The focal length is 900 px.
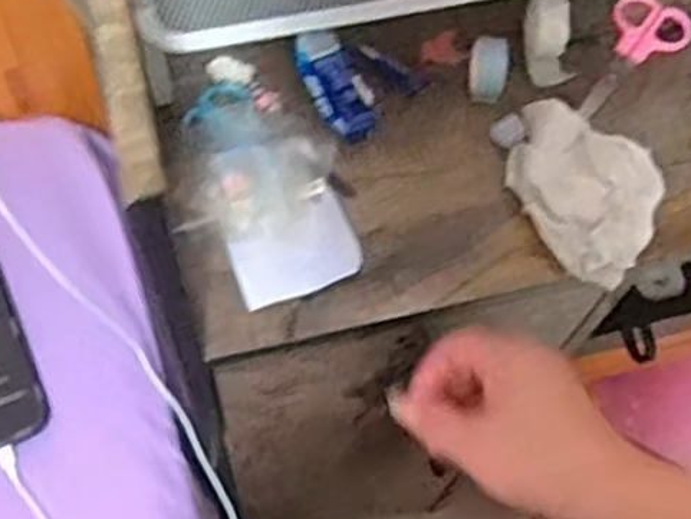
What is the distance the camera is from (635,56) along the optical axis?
60.1 centimetres

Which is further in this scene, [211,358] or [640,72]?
[640,72]

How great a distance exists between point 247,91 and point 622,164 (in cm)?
23.1

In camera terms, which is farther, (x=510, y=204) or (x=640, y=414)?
(x=640, y=414)

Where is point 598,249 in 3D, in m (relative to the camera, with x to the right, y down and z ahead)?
(0.143, -0.006, 0.519)

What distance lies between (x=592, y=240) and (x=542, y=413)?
0.142 meters

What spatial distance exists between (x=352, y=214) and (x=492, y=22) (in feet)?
0.556

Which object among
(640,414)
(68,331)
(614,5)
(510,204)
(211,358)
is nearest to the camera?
(211,358)

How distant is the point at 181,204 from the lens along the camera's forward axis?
1.722 feet

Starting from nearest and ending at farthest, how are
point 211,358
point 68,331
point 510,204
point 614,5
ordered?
point 211,358
point 510,204
point 614,5
point 68,331

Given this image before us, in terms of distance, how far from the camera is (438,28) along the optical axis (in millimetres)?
592

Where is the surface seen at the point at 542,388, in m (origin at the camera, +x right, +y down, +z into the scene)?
(0.090, 0.059, 0.418)

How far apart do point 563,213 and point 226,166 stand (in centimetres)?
19.9

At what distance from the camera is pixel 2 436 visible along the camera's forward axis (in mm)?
674

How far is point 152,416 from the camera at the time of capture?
0.704 meters

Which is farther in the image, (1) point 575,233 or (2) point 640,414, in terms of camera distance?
(2) point 640,414

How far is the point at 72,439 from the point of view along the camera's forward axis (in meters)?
0.686

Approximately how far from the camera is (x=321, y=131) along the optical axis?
0.551 metres

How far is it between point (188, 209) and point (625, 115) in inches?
11.04

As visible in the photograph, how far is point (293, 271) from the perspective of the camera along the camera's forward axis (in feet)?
1.682

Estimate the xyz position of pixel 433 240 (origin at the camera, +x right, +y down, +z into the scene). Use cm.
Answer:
(5.2, -1.1, 53.5)

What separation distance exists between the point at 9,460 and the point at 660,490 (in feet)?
1.585

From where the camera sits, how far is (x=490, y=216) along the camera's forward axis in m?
0.543
